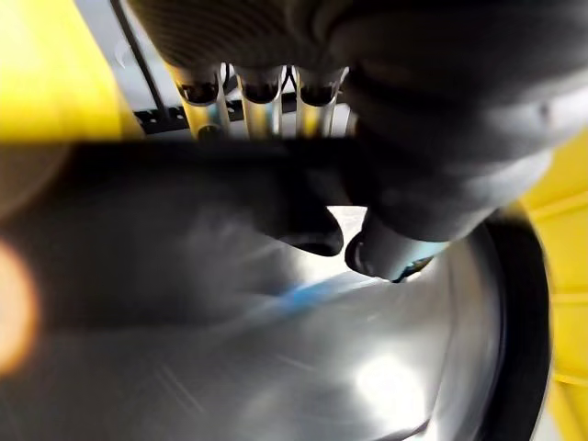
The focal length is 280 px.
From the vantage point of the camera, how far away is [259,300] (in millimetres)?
129

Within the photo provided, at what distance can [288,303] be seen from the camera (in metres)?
0.130

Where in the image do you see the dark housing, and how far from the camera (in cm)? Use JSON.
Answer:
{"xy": [185, 238], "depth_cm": 11.8}

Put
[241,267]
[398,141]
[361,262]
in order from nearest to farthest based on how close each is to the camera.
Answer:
1. [398,141]
2. [361,262]
3. [241,267]

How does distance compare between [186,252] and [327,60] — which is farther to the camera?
[186,252]

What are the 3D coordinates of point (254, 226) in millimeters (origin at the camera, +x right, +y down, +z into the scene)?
(-20, -1, 119)

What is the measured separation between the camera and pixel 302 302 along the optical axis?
13.1 cm

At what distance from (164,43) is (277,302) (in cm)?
10.3

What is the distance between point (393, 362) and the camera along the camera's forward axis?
0.138 meters

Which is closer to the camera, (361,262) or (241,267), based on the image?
(361,262)

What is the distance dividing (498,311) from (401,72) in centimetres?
16.9

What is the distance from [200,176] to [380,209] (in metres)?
0.073

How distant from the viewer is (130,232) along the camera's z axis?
0.112 metres

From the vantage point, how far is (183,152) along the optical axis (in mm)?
105

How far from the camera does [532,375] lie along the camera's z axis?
15.3 centimetres

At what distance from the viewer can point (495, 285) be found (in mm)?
158

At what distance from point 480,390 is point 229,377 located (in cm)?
13.5

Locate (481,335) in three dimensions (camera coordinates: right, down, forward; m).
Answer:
(0.104, 0.062, 0.161)
